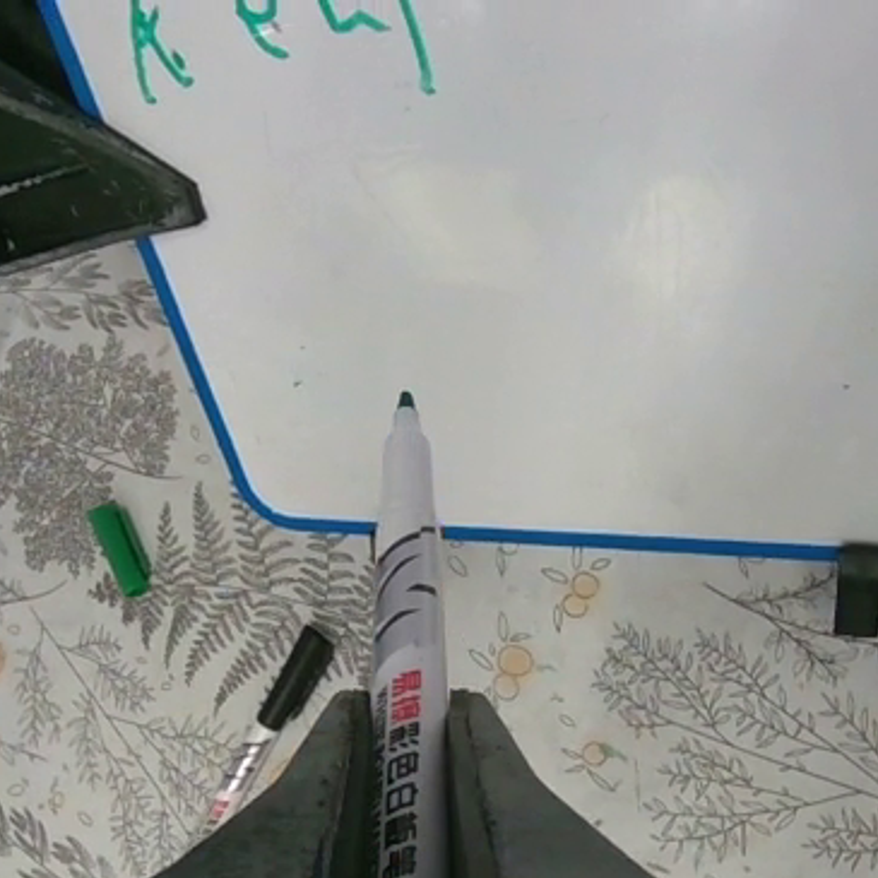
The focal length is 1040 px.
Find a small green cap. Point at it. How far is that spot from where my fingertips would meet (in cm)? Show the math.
Where the fingertips would meet: pixel (410, 717), depth ≈ 14.9 cm
Small green cap: pixel (119, 542), depth ≈ 43.5 cm
Forward = object depth − fingertip depth = 43.5 − 14.9 = 28.6 cm
Right of the fingertips ≈ -12.4 cm
Down from the fingertips ≈ -3.8 cm
Straight-line distance = √(forward² + right² + down²) = √(28.6² + (-12.4)² + (-3.8)²) = 31.4 cm
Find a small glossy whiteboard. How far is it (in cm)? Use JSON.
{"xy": [807, 275], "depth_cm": 25.9}
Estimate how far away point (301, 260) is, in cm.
31.2
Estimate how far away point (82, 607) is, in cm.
45.0
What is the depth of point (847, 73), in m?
0.23
